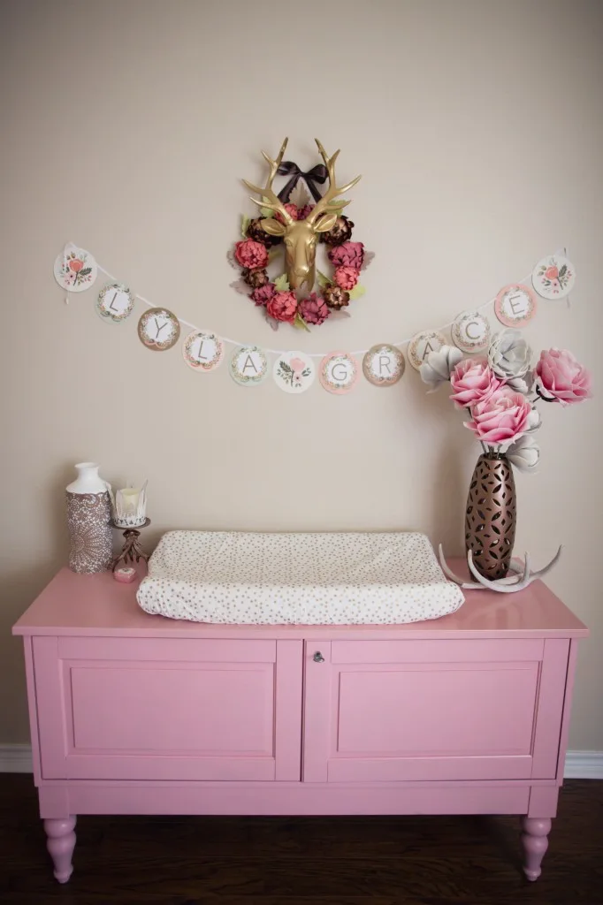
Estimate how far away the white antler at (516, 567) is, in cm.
180.2
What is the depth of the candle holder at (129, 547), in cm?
188.2
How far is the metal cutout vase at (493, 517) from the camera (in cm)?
181.1
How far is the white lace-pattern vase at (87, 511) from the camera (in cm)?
186.6
